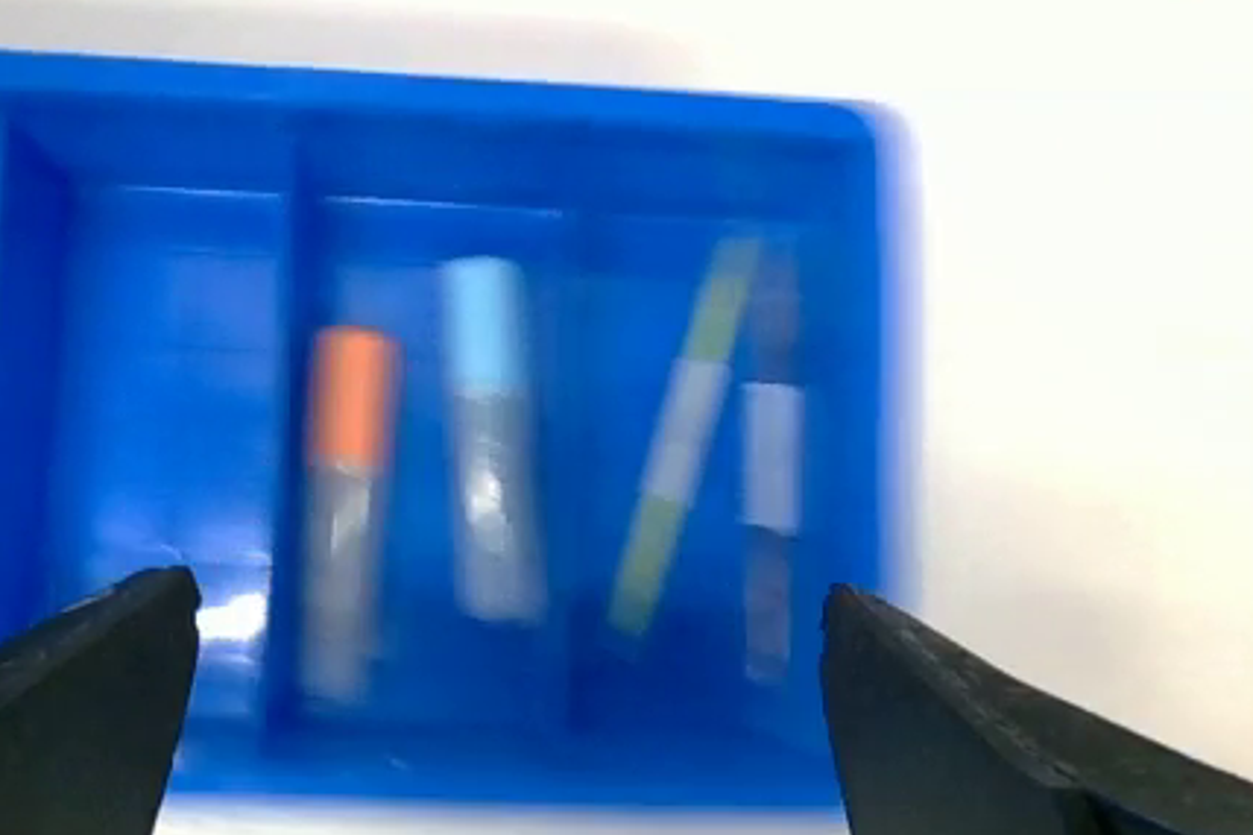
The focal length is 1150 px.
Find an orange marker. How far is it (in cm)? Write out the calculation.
Pixel: (355, 361)
Edges: (322, 697), (358, 330)
Size in the image = √((358 - 322)² + (697 - 330)²) = 369 px
Actual size ≈ 11.7 cm
Depth = focal length · actual size / size in the image = 1150 · 11.7 / 369 = 36.5 cm
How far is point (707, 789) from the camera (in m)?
0.303
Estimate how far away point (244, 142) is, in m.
0.341
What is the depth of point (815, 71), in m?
0.409
